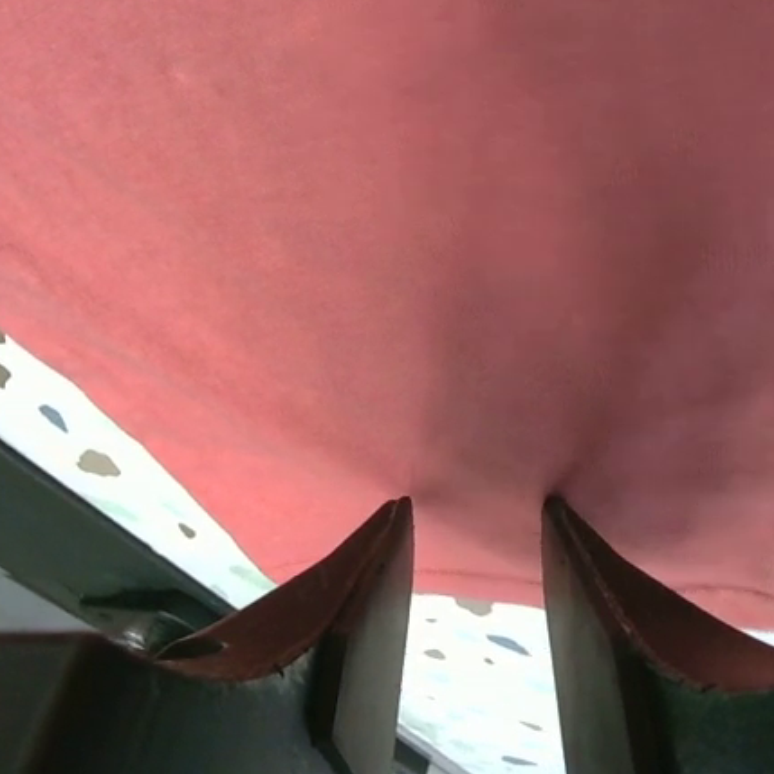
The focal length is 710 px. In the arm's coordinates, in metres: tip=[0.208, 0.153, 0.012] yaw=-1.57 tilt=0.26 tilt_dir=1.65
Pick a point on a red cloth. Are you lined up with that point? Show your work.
Red cloth: pixel (677, 255)
Where the gripper would land: (482, 489)
Offset right in the picture ≈ 0.028 m
Offset up in the picture ≈ 0.070 m
Picture right, in the arm's axes = (cos(yaw), sin(yaw)) = (cos(-1.57), sin(-1.57)) = (0.001, -1.000)
Picture up, in the arm's axes = (-sin(yaw), cos(yaw)) = (1.000, 0.001)
Move = offset right × picture right + offset up × picture up = 0.028 × (0.001, -1.000) + 0.070 × (1.000, 0.001) = (0.070, -0.028) m
Goal = tip + move = (0.208, 0.153) + (0.070, -0.028) = (0.278, 0.125) m
Distance to move = √(0.070² + (-0.028)²) = 0.075 m
Lined up (within 0.02 m)? 0.075 ≥ 0.02, so no
